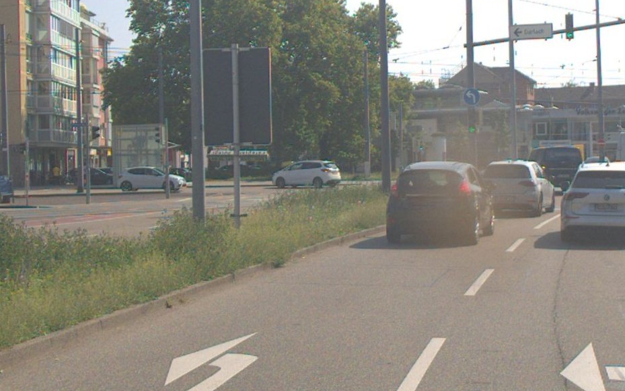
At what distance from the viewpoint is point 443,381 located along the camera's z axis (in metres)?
7.52

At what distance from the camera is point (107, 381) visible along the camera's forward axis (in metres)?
7.70

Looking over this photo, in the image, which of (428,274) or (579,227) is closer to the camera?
(428,274)

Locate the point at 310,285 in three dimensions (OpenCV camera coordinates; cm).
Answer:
(-2, 105, 1332)

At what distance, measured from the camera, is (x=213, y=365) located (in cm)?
825

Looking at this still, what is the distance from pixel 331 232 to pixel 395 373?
37.8 ft

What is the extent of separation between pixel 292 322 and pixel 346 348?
163 cm

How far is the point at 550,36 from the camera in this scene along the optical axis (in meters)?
37.0

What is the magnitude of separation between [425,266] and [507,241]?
4.93 m

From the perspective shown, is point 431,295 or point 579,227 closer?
point 431,295

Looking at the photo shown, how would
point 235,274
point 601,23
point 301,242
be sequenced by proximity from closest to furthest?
point 235,274 < point 301,242 < point 601,23

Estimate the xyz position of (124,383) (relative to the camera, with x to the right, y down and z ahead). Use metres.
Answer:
(-1.28, 1.22, 7.49)

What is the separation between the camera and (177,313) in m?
11.0

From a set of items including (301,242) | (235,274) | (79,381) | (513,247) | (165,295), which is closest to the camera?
(79,381)

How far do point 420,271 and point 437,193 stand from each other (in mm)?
4426

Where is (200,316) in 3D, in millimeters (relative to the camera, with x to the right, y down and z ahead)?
(-1101, 1138, 10854)

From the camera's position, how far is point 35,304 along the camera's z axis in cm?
904

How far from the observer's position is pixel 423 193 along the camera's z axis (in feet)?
62.8

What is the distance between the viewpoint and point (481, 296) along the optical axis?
12202 millimetres

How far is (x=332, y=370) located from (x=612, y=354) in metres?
2.34

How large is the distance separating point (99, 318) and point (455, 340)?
10.4 ft

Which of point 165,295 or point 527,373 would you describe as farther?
point 165,295

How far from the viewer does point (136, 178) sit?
65.2 metres
